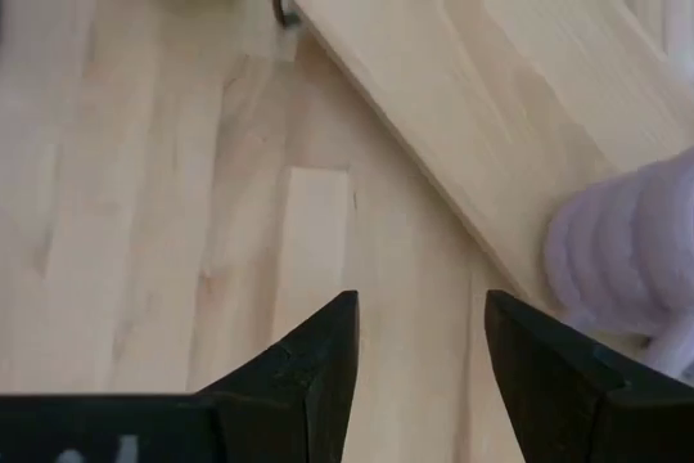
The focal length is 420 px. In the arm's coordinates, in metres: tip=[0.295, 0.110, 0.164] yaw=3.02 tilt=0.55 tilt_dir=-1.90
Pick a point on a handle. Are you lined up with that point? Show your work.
Handle: pixel (677, 346)
Where the gripper would land: (371, 307)
Offset right in the image: about 0.109 m
Offset up in the image: about -0.016 m
Image right, in the arm's axes = (cos(yaw), sin(yaw)) = (cos(3.02), sin(3.02)) = (-0.993, 0.121)
Image up, in the arm's axes = (-sin(yaw), cos(yaw)) = (-0.121, -0.993)
Move = offset right * image right + offset up * image up = 0.109 * (-0.993, 0.121) + (-0.016) * (-0.121, -0.993) = (-0.106, 0.029) m
Goal = tip + move = (0.295, 0.110) + (-0.106, 0.029) = (0.189, 0.139) m
Distance to move = sqrt((-0.106)^2 + 0.029^2) = 0.110 m
Lined up (within 0.02 m)? 0.110 >= 0.02, so no
